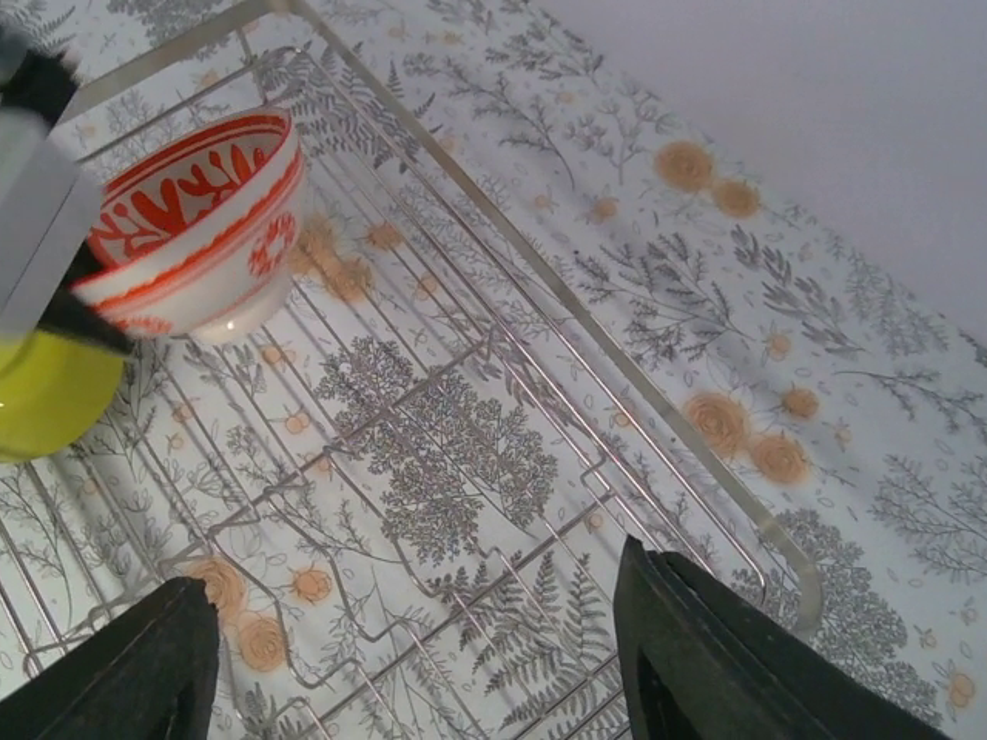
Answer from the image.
> In which direction and by how much should the end effector translate sideways to align with the yellow-green bowl near (13, 396)?
20.0 cm left
> How far in the gripper's pointing direction does the yellow-green bowl near (13, 396) lie beyond the fingertips?
approx. 21.4 cm
